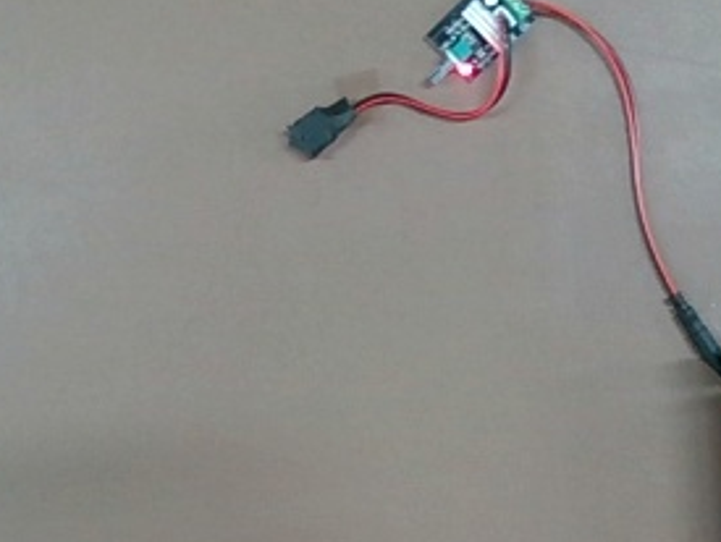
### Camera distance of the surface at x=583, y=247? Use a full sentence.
The surface at x=583, y=247 appears at a camera distance of 56.5cm.

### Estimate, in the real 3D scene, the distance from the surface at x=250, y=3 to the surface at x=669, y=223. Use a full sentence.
The actual distance between the surface at x=250, y=3 and the surface at x=669, y=223 is close to 26.1cm.

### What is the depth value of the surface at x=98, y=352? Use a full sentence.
Looking through the camera, the surface at x=98, y=352 is about 58.7cm away.

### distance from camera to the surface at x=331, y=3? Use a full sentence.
In camera coordinates, the surface at x=331, y=3 has a depth of 57.2cm.

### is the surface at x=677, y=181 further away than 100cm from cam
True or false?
False.

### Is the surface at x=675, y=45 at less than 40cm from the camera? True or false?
False.

